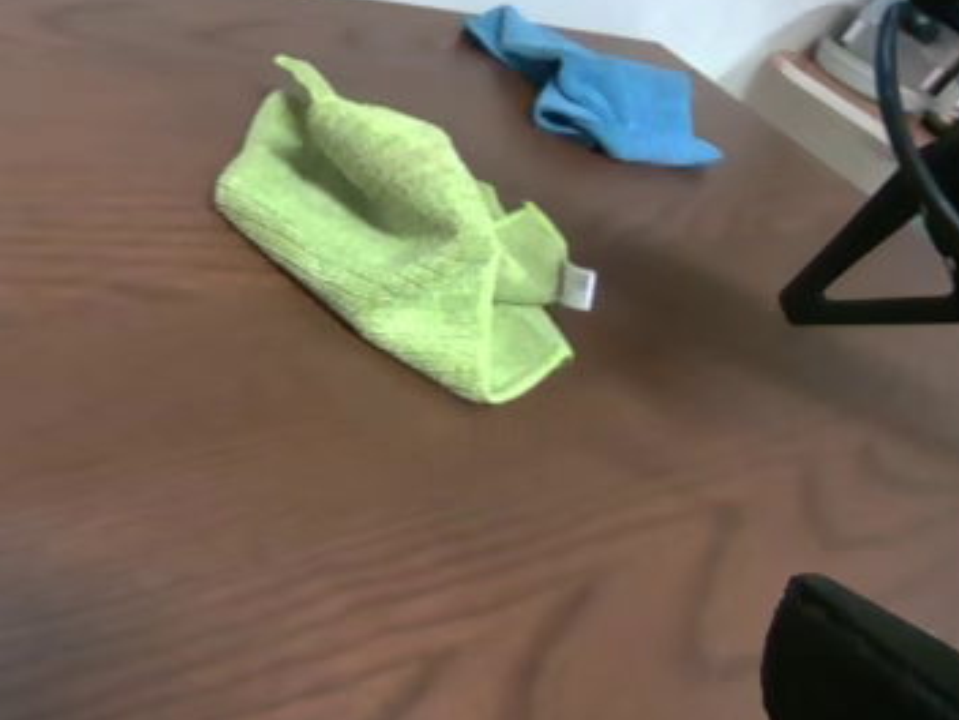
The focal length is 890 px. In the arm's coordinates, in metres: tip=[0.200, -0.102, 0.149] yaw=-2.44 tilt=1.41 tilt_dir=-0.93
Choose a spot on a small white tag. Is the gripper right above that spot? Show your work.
Small white tag: at (578, 276)
Where the gripper would land: below the image
Gap right in the image ≈ 0.169 m
Gap up in the image ≈ 0.315 m
Image right, in the arm's axes = (cos(yaw), sin(yaw)) = (cos(-2.44), sin(-2.44)) = (-0.764, -0.645)
Image up, in the arm's axes = (-sin(yaw), cos(yaw)) = (0.645, -0.764)
Move = gap right · image right + gap up · image up = 0.169 · (-0.764, -0.645) + 0.315 · (0.645, -0.764) = (0.074, -0.350) m
New position = tip + move = (0.200, -0.102) + (0.074, -0.350) = (0.274, -0.452) m
Length of the move = √(0.074² + (-0.350)²) = 0.358 m
Lined up (within 0.02 m)? 0.358 ≥ 0.02, so no
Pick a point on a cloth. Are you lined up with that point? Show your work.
Cloth: at (350, 192)
Where the gripper would land: below the image
Gap right in the image ≈ 0.048 m
Gap up in the image ≈ 0.342 m
Image right, in the arm's axes = (cos(yaw), sin(yaw)) = (cos(-2.44), sin(-2.44)) = (-0.764, -0.645)
Image up, in the arm's axes = (-sin(yaw), cos(yaw)) = (0.645, -0.764)
Move = gap right · image right + gap up · image up = 0.048 · (-0.764, -0.645) + 0.342 · (0.645, -0.764) = (0.184, -0.292) m
New position = tip + move = (0.200, -0.102) + (0.184, -0.292) = (0.384, -0.394) m
Length of the move = √(0.184² + (-0.292)²) = 0.345 m
Lined up (within 0.02 m)? 0.345 ≥ 0.02, so no
